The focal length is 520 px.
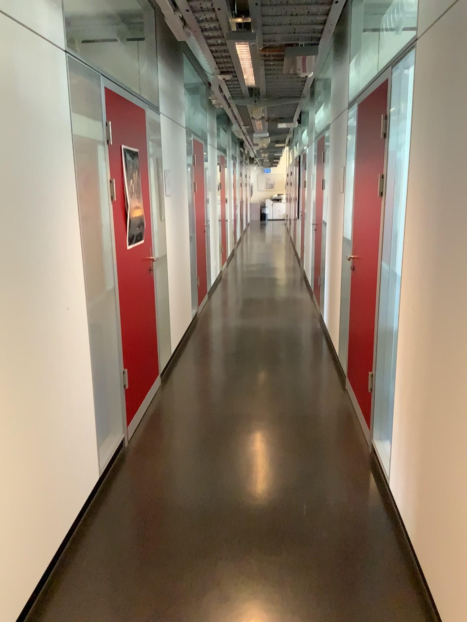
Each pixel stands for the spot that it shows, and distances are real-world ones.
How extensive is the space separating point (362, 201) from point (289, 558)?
231cm

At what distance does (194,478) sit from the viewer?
111 inches

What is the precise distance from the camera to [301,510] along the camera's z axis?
2.54m

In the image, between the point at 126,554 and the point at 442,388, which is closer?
the point at 442,388

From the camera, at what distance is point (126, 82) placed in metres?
3.12

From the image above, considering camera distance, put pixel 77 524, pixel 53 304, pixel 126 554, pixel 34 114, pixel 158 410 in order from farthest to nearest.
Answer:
1. pixel 158 410
2. pixel 77 524
3. pixel 126 554
4. pixel 53 304
5. pixel 34 114

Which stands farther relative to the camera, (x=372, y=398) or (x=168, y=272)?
(x=168, y=272)

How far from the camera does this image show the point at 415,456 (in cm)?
205

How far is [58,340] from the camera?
217cm

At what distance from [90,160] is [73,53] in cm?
53

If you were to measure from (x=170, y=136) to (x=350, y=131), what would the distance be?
1665 mm

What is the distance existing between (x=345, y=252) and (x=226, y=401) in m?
1.46

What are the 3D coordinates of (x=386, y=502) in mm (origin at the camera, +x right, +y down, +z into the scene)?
(758, 978, 2545)

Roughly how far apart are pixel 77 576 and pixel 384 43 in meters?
3.44

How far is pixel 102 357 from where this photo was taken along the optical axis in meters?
2.83

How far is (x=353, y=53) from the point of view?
4133mm

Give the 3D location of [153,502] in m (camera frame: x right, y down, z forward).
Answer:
(-0.40, 1.00, 2.61)

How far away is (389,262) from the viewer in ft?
9.03

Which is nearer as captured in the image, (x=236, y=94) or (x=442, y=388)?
(x=442, y=388)

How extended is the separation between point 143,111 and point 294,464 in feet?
8.11

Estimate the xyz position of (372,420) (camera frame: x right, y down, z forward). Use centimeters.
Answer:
(83, 69, 308)

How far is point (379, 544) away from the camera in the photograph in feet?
7.57

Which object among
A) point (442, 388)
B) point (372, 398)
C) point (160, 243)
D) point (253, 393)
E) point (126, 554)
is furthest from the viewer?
point (160, 243)
